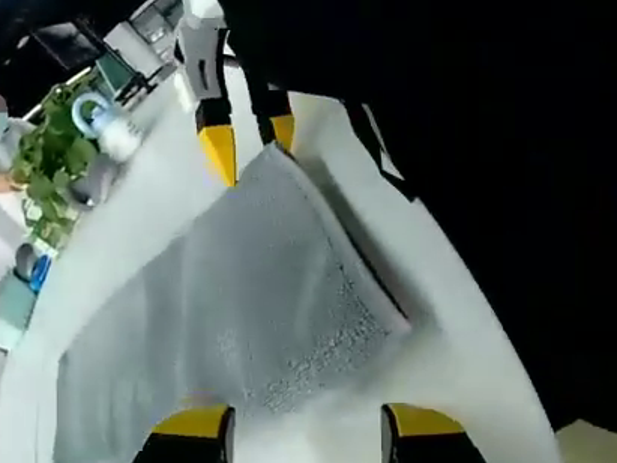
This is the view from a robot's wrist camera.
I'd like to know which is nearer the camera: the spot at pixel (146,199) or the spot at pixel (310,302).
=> Of the spot at pixel (146,199) and the spot at pixel (310,302), the lower depth value goes to the spot at pixel (310,302).
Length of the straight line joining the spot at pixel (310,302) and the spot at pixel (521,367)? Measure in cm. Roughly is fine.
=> The spot at pixel (310,302) and the spot at pixel (521,367) are 11 cm apart.
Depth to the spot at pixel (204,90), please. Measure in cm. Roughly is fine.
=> Along the camera's viewing axis, the spot at pixel (204,90) is 20 cm out.
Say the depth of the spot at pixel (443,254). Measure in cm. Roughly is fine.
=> The camera is separated from the spot at pixel (443,254) by 15 cm.
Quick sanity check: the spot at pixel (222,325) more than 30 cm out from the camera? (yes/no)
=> no
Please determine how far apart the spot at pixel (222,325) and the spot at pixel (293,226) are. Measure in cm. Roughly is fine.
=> Straight-line distance, the spot at pixel (222,325) to the spot at pixel (293,226): 8 cm.
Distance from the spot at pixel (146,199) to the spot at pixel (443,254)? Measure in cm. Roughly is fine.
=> The spot at pixel (146,199) lies at a distance from the spot at pixel (443,254) of about 41 cm.
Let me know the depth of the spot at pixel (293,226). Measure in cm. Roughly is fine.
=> The range from the camera to the spot at pixel (293,226) is 19 cm.
